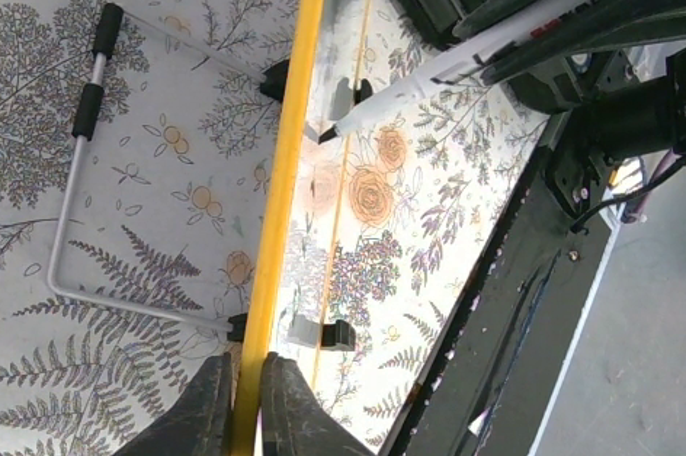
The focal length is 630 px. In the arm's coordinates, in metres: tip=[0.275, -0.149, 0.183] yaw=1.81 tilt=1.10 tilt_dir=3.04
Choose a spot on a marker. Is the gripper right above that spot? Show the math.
Marker: pixel (458, 63)
Spot straight below the gripper: (54, 372)
Error right in the picture ~ 0.063 m
Error up in the picture ~ 0.092 m
Picture right, in the arm's axes = (cos(yaw), sin(yaw)) = (cos(1.81), sin(1.81)) = (-0.237, 0.972)
Picture up, in the arm's axes = (-sin(yaw), cos(yaw)) = (-0.972, -0.237)
Move = error right * picture right + error up * picture up = 0.063 * (-0.237, 0.972) + 0.092 * (-0.972, -0.237) = (-0.104, 0.039) m
New position = tip + move = (0.275, -0.149) + (-0.104, 0.039) = (0.171, -0.110) m
Distance to move = sqrt((-0.104)**2 + 0.039**2) = 0.111 m
Lined up (within 0.02 m)? 0.111 >= 0.02, so no
